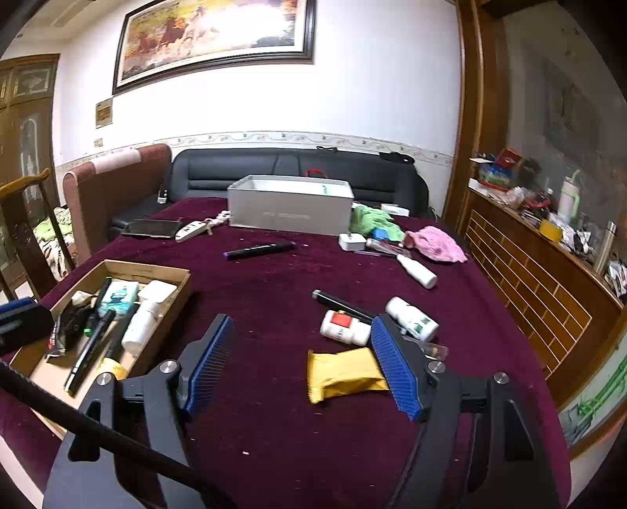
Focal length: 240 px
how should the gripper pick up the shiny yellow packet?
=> Gently, without crushing it
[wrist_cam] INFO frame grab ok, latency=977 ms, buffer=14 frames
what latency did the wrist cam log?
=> 977 ms
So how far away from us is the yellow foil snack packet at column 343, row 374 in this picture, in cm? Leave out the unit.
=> 21.7
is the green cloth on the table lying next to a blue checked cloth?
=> No, the cloth near the green one is pink.
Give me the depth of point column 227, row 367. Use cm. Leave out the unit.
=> 24.5
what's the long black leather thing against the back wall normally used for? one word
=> Sitting
